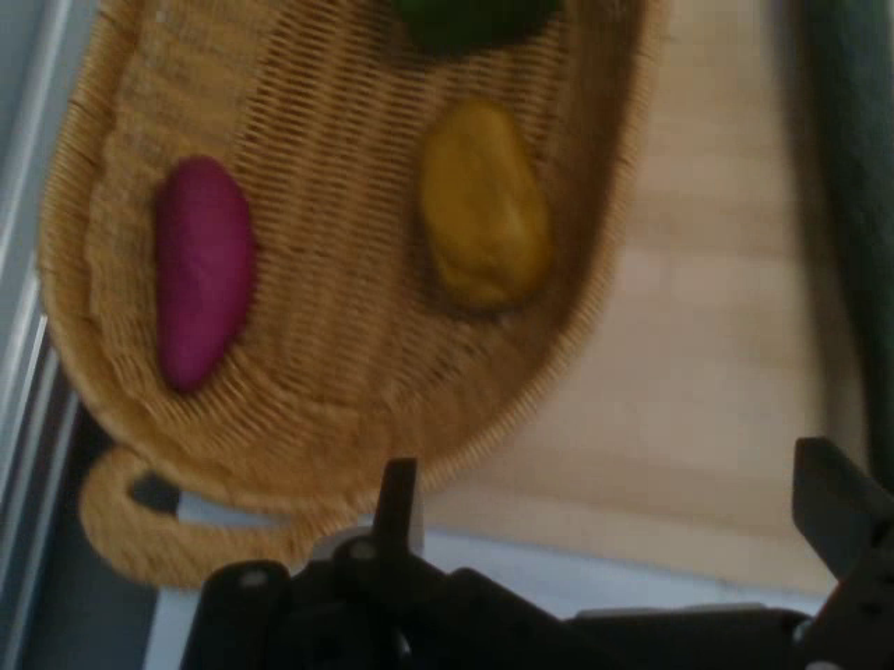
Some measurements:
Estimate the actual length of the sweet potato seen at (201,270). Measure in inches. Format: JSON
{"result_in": 4.3}

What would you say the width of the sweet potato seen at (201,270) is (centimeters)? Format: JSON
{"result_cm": 4.6}

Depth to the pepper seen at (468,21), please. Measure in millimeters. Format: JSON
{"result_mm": 411}

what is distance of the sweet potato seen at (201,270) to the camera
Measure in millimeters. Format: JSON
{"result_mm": 399}

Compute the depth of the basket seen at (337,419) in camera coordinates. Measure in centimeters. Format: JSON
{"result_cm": 41.6}

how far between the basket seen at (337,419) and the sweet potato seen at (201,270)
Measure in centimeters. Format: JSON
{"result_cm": 9.6}

